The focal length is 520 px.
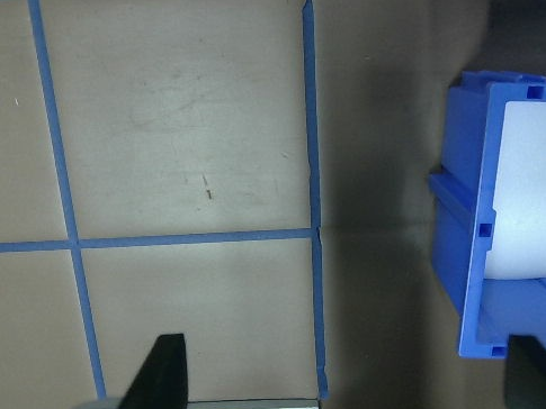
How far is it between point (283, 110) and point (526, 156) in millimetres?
225

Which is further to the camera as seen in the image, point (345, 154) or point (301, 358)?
point (301, 358)

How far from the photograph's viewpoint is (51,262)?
537mm

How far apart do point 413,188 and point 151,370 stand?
0.406m

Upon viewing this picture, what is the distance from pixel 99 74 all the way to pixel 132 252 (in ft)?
0.576

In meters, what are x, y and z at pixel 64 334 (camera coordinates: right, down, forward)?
(-0.218, 0.136, 0.562)

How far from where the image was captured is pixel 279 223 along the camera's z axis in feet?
1.678

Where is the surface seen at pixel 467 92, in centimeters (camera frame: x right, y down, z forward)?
(15.9, -9.1, 41.5)

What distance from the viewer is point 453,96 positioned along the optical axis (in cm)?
45.3

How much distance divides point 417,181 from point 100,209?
1.010ft

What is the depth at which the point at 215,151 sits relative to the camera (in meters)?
0.493

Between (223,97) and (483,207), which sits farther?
(223,97)

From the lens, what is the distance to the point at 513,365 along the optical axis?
133mm

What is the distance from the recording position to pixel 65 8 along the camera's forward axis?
18.11 inches

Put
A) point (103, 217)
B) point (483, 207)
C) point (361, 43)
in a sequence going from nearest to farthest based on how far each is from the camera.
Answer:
1. point (483, 207)
2. point (361, 43)
3. point (103, 217)

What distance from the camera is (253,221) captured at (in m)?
0.512

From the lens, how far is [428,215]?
1.645 ft

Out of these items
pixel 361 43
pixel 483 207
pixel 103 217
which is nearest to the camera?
pixel 483 207

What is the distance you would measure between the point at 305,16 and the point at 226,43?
7.4 cm

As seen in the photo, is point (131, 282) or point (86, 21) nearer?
point (86, 21)

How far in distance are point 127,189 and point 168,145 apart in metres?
0.060

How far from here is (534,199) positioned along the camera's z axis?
47.4 cm

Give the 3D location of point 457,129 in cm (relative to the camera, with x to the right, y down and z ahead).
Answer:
(15.7, -6.4, 43.5)
